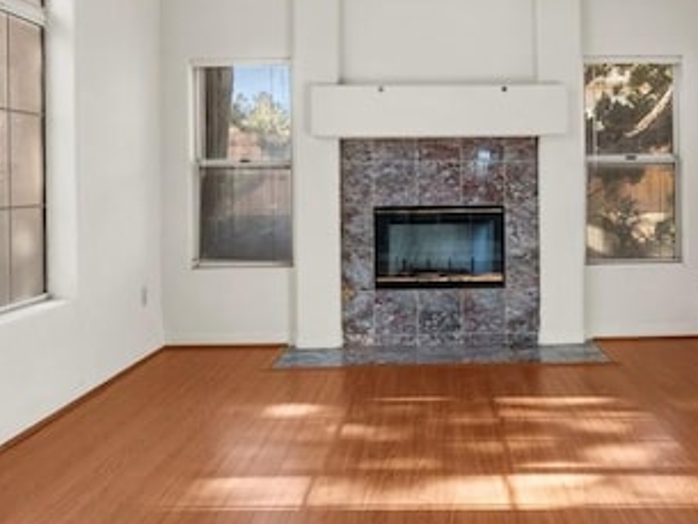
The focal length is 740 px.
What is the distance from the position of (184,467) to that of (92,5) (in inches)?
108

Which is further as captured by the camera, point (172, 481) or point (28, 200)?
point (28, 200)

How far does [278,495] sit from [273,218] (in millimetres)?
3001

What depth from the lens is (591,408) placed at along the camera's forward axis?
3.88 metres

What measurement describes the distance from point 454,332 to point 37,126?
3085 mm

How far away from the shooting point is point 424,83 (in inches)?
208

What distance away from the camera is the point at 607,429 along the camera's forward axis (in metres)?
3.54

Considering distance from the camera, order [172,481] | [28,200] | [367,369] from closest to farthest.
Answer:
[172,481]
[28,200]
[367,369]

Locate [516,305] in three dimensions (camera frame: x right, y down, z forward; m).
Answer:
(1.27, 0.32, 5.48)

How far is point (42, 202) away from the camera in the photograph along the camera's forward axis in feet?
14.2

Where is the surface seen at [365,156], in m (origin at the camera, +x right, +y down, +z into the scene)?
(0.13, -0.79, 5.47)

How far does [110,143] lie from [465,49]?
99.4 inches

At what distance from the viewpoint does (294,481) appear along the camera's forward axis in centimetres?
316

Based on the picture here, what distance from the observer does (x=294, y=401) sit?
4.30 meters

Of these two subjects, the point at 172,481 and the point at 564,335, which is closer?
the point at 172,481

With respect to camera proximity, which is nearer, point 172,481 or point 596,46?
point 172,481

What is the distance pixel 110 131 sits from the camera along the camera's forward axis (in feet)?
15.8

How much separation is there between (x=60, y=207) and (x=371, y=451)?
2.24 metres

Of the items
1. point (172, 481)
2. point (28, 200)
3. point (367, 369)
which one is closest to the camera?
point (172, 481)

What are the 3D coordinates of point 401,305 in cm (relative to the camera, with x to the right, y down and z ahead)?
(41, 31, 558)

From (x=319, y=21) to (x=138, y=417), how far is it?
2919 millimetres

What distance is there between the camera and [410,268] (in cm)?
561

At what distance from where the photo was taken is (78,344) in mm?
4451
